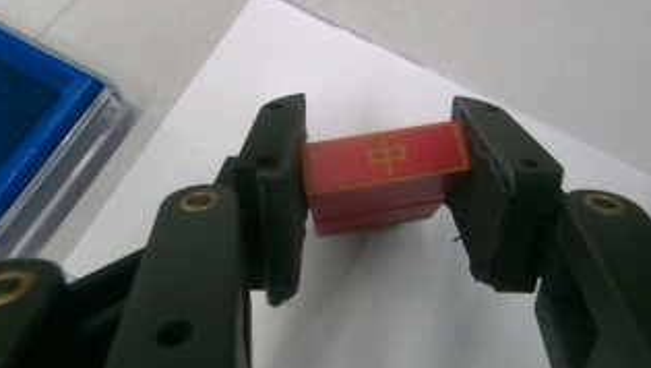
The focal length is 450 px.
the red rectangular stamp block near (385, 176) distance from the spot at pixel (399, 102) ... 72 millimeters
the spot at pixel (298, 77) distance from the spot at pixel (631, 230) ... 106 millimeters
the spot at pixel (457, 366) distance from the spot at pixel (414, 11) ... 115 millimeters
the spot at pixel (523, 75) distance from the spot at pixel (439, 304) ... 83 millimeters
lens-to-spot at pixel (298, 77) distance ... 146 millimeters
